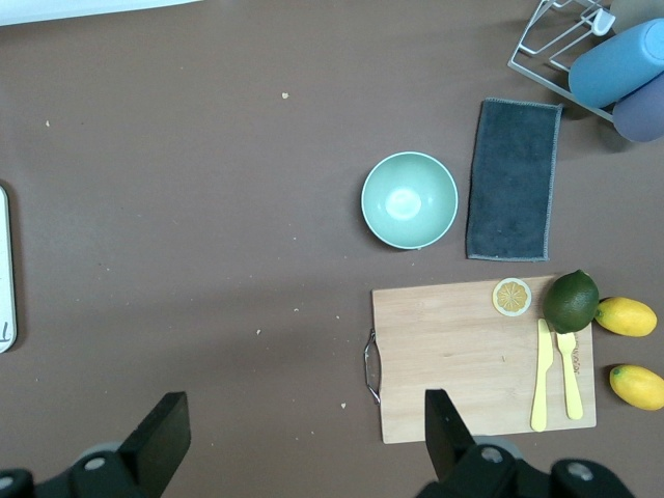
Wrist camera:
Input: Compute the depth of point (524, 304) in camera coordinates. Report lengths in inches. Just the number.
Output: 23.4
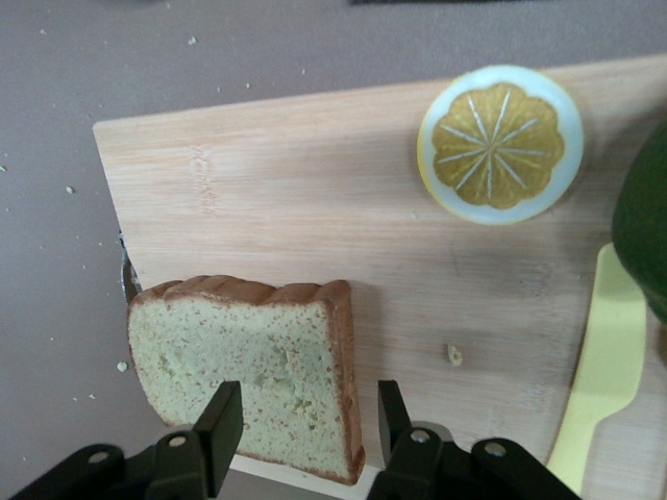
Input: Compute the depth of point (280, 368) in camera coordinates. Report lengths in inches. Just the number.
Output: 8.2
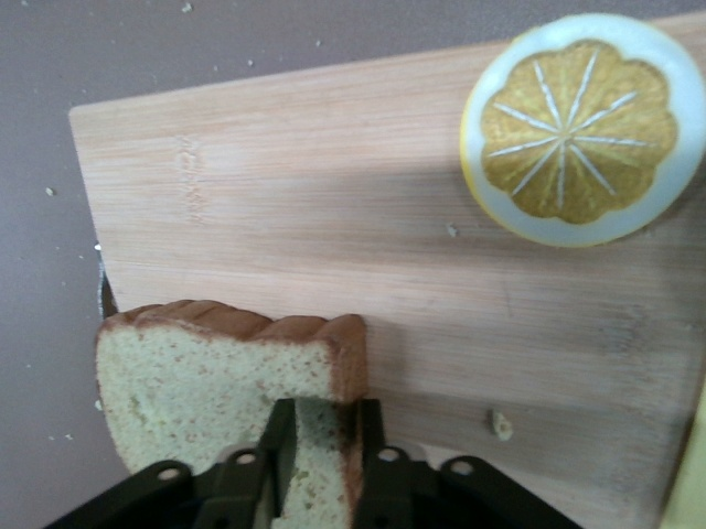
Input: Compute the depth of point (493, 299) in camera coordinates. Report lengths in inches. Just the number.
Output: 5.3
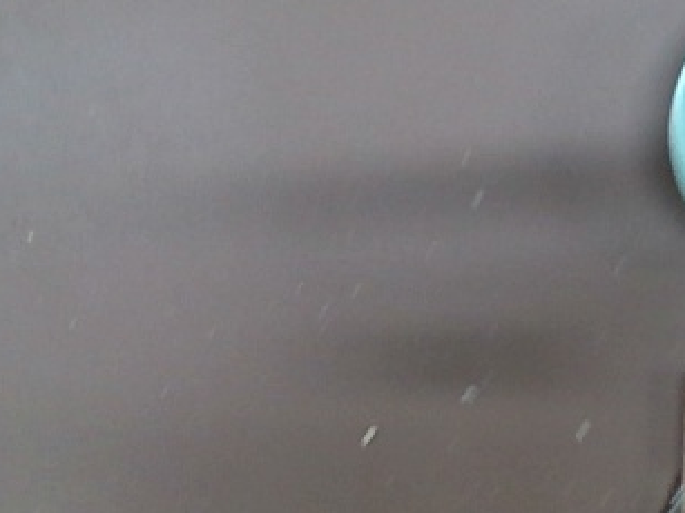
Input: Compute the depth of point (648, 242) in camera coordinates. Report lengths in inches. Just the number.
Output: 16.2
